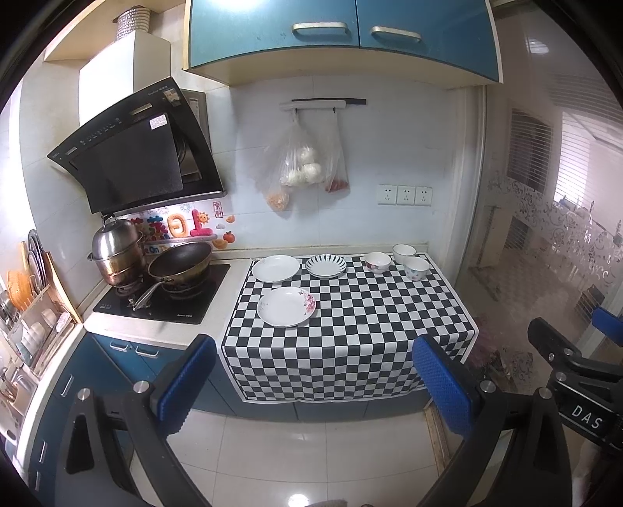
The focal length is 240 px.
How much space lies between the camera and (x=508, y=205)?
60.7 cm

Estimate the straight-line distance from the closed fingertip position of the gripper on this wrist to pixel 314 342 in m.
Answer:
0.609

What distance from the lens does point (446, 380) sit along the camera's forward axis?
0.266ft

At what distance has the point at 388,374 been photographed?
2.441 feet

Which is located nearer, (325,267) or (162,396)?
(162,396)

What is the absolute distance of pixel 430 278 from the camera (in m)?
0.954

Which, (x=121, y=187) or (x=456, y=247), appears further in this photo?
(x=456, y=247)

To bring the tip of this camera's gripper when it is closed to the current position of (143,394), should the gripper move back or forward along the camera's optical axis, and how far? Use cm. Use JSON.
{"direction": "back", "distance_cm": 6.8}

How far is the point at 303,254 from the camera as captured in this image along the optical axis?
1.159m

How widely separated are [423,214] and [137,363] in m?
1.502

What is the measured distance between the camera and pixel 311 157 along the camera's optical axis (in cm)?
81.6

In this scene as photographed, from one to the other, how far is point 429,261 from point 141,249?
4.619 ft

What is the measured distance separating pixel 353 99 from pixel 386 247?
0.711m

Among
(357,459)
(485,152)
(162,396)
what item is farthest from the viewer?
(357,459)

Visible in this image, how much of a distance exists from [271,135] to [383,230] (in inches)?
26.07

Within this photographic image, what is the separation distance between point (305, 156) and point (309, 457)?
1398 millimetres

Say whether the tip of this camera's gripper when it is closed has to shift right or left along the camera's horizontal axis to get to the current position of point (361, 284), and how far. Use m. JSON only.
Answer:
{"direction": "right", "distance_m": 0.193}

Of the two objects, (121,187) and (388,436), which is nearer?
(121,187)

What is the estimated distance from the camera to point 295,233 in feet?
3.630

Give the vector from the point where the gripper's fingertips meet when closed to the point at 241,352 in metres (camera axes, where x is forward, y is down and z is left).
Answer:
(0.558, 0.238, 0.228)

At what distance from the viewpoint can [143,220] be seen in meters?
1.034

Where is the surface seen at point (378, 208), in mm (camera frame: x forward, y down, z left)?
(1034, -259, -290)

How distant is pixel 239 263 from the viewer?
1.111 meters

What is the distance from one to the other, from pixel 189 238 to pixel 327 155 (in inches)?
31.16

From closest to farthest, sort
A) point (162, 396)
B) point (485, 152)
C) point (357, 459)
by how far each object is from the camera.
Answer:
point (162, 396)
point (485, 152)
point (357, 459)

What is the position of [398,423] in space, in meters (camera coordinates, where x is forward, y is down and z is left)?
(1.071, 0.891, -0.473)

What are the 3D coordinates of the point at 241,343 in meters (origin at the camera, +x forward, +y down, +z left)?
(0.706, 0.246, 0.231)
